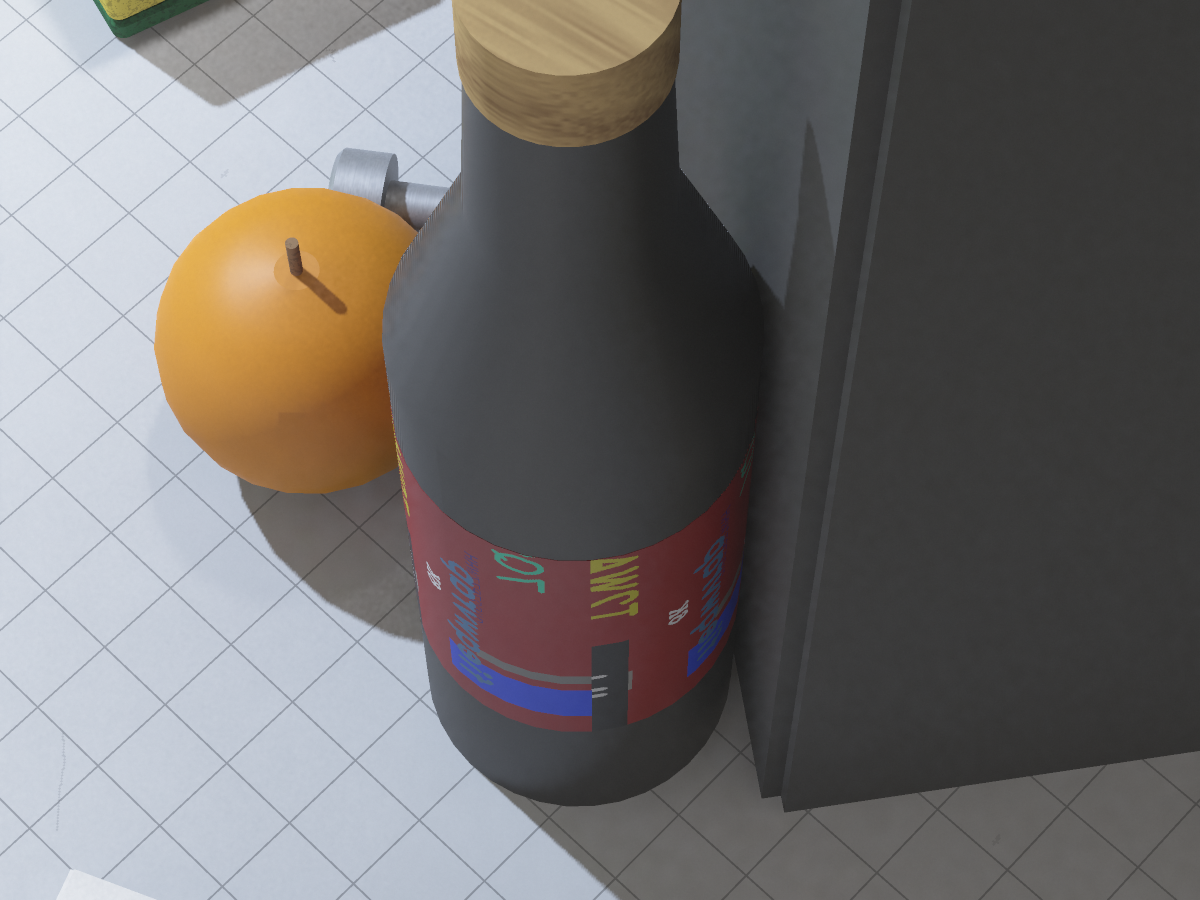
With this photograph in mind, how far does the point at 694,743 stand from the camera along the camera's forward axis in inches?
22.86

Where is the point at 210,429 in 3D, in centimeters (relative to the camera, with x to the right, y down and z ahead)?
(-7.5, -0.4, 58.0)

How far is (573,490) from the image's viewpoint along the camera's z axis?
459 millimetres

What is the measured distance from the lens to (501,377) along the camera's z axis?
0.446m

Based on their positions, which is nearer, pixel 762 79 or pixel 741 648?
pixel 762 79

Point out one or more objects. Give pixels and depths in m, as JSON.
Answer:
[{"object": "bottle", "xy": [574, 409], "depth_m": 0.447}]

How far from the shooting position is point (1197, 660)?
21.39 inches

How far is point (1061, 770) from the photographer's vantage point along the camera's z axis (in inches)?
23.07

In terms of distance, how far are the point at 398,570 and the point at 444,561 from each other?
0.104 m

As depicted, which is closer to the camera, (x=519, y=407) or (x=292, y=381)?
(x=519, y=407)

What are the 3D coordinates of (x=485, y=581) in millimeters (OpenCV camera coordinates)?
(-19, 22, 497)

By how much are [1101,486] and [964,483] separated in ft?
0.079

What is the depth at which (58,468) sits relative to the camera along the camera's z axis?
61.6cm

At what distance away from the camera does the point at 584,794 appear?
1.895 ft

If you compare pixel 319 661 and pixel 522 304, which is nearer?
pixel 522 304

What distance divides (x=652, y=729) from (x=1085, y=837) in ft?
0.296

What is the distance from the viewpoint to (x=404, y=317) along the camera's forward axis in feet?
1.514

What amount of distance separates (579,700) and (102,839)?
0.353ft
